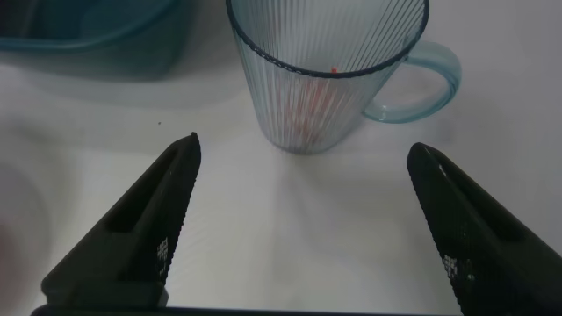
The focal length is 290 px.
Question: Camera distance of point (151, 267)?
[a] 3.1 centimeters
[b] 8.0 centimeters
[c] 2.0 centimeters
[d] 5.0 centimeters
Answer: b

Question: Note to self: check how much farther point (279, 207) is from the camera than point (361, 77).
[a] 8.9 centimeters
[b] 1.8 centimeters
[c] 19.5 centimeters
[d] 4.0 centimeters
Answer: a

Question: Give the depth of point (396, 154) relative to the camera.
[a] 21.9 centimeters
[b] 11.0 centimeters
[c] 43.5 centimeters
[d] 5.6 centimeters
Answer: a

Question: How far apart, point to point, are point (279, 262) and point (61, 64)?
[a] 41.1 centimeters
[b] 189.9 centimeters
[c] 88.4 centimeters
[d] 19.1 centimeters
Answer: d

Question: Depth reading at point (61, 64)?
[a] 35.2 centimeters
[b] 134.3 centimeters
[c] 18.1 centimeters
[d] 68.8 centimeters
Answer: c

